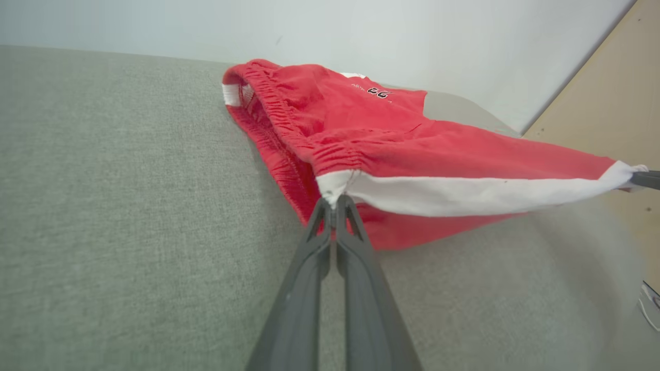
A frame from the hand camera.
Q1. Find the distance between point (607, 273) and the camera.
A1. Approx. 28.9 centimeters

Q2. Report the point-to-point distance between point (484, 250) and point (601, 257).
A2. Approx. 22.2 centimeters

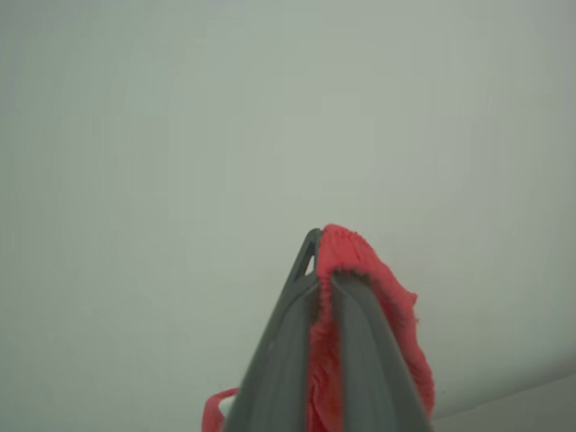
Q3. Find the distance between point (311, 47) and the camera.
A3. Approx. 44.1 centimeters

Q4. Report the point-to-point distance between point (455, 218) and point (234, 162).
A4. Approx. 42.3 centimeters

